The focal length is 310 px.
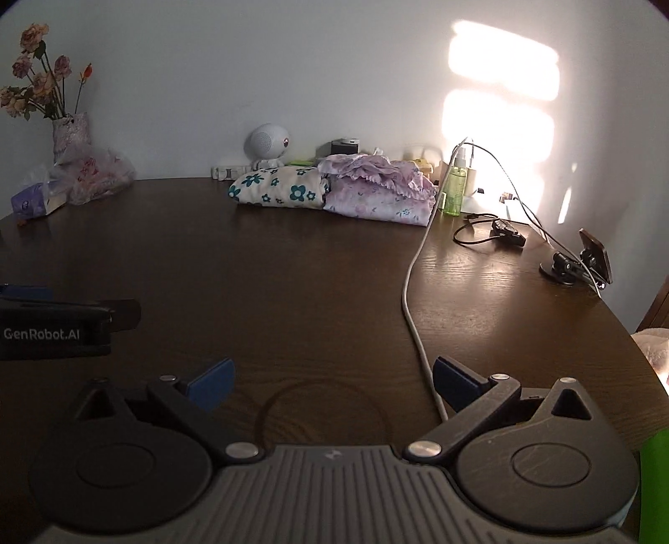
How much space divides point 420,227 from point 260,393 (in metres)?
0.35

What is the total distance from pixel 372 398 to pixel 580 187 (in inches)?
28.48

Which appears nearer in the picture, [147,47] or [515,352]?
[515,352]

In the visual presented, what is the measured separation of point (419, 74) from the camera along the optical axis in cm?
51.7

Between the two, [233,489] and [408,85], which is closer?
[233,489]

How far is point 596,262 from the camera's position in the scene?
0.32 meters

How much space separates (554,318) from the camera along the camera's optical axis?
0.27 m

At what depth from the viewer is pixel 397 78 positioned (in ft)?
1.74

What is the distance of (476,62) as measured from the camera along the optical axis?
47.6cm

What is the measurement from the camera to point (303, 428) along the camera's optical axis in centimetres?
16.6

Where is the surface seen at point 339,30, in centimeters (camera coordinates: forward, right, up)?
(48.7, 0.7, 52.5)

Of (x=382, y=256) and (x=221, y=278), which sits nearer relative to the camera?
(x=221, y=278)

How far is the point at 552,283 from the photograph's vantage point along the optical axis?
1.097ft

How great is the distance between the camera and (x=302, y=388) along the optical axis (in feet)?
0.63

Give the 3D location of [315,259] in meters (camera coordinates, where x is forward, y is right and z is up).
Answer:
(0.344, -0.023, 0.029)

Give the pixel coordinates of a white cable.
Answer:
(405, 293)

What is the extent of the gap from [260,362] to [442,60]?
0.64m

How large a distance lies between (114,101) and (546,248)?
3.571 feet
